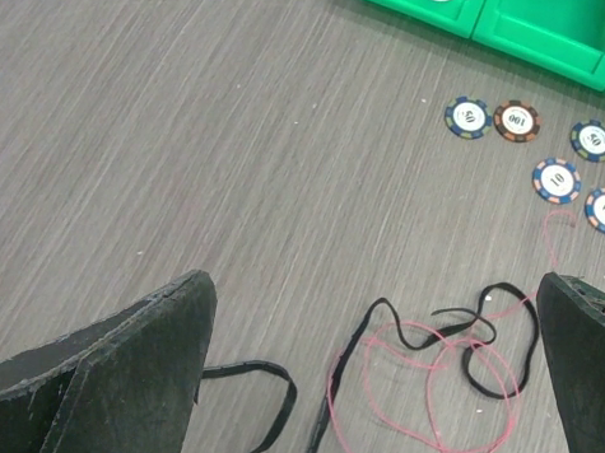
From the lens, the spot at pixel (x=46, y=325) is about 40.5 centimetres away.
From the spot at pixel (x=400, y=232) to the spot at pixel (x=366, y=219) it is 2.8 centimetres.
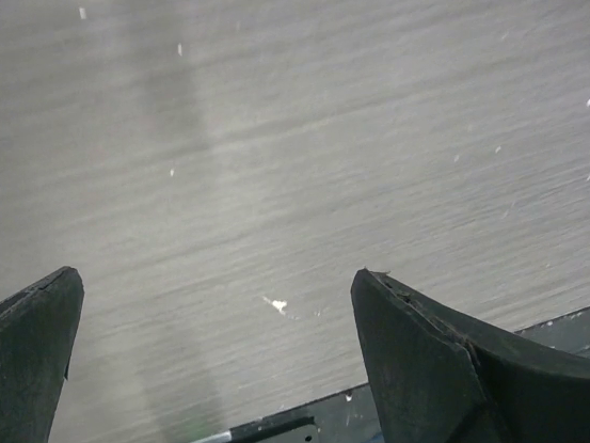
From the lens, the spot at pixel (x=302, y=392) is about 38.0 centimetres away.
From the spot at pixel (x=302, y=392) to the spot at pixel (x=589, y=331) it is 28.2 centimetres.
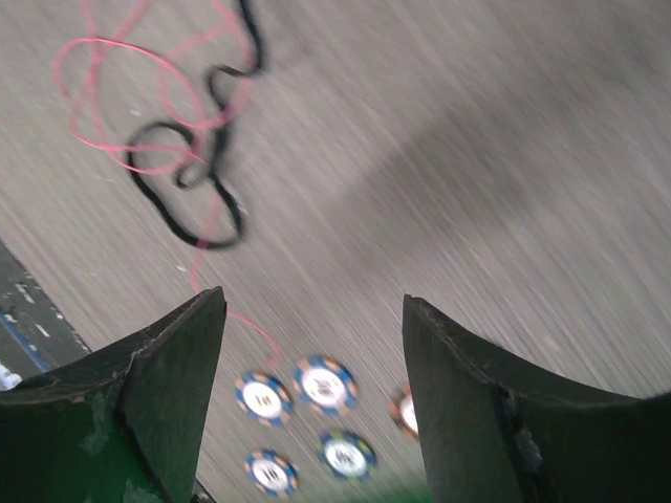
From the lens, the spot at pixel (x=230, y=332) is about 28.8 centimetres away.
From the spot at pixel (x=276, y=473) to the spot at pixel (x=395, y=132) it is 25.0 centimetres.
